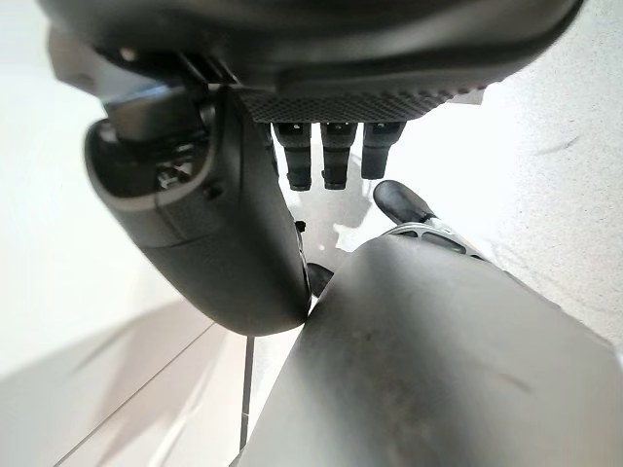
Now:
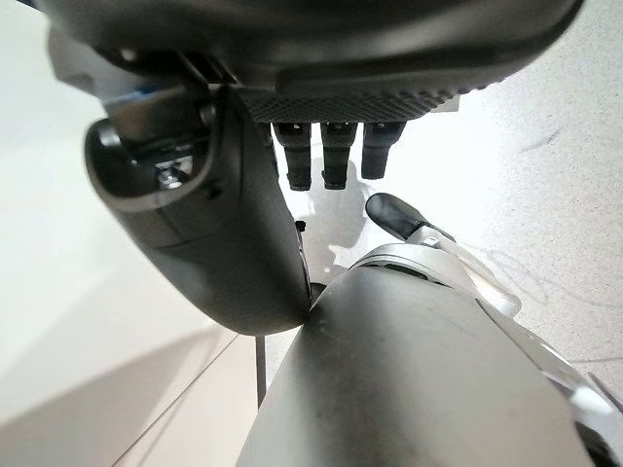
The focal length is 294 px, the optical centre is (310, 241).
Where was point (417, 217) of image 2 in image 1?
[424, 209]
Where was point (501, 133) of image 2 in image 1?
[521, 133]
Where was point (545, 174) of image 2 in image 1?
[558, 180]
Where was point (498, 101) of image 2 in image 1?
[523, 99]
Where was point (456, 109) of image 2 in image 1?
[478, 102]
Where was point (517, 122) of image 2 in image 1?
[538, 123]
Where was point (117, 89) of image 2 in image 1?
on the gripper
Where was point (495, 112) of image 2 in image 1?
[518, 110]
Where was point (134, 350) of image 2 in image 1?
[134, 311]
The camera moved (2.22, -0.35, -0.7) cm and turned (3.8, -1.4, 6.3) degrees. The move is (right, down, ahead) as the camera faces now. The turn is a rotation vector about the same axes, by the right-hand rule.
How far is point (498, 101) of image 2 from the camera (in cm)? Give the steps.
In image 1: (523, 99)
Lens distortion: small
Without the rotation = (523, 99) rotated by (-3.8, 1.4, -6.3) degrees = (511, 98)
Parallax in x = 511 − 498 = 13 px
Pixels from centre = 511 − 310 = 201 px
Depth = (focal length × move right − pixels from centre × move ahead) ÷ parallax = (294 × 2.22 − 201 × (-0.7)) ÷ 13 = (652.68 − (-140.7)) ÷ 13 = 793.38 ÷ 13 = 61.0 cm
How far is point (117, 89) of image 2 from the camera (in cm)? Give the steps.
In image 1: it moves with the camera, so can't triangulate
Depth ≈ 5.0 cm
